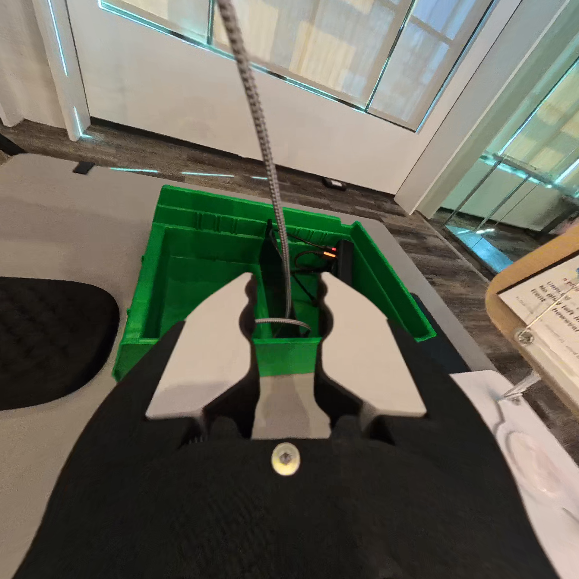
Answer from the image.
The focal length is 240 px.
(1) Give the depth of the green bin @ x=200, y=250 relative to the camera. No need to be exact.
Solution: about 0.4 m
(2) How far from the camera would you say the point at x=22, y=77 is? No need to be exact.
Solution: about 1.6 m
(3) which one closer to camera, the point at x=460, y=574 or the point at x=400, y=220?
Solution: the point at x=460, y=574
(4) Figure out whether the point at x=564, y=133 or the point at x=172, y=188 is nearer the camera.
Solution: the point at x=172, y=188
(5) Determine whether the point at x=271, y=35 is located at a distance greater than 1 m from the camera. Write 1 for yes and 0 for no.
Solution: 1
